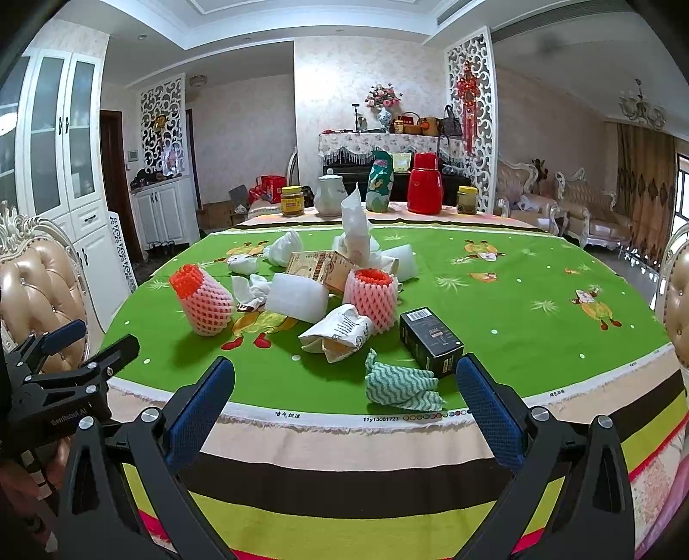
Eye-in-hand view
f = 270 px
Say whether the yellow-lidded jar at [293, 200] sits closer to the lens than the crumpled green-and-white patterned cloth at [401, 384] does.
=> No.
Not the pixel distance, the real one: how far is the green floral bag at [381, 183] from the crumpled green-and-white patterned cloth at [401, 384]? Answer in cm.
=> Approximately 84.4 centimeters.
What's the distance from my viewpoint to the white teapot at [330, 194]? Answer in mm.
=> Approximately 882 millimeters.
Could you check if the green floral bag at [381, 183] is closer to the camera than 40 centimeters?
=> No.
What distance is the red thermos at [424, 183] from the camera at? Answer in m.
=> Approximately 0.910 meters.
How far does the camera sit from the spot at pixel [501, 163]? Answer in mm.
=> Approximately 2779 millimeters.
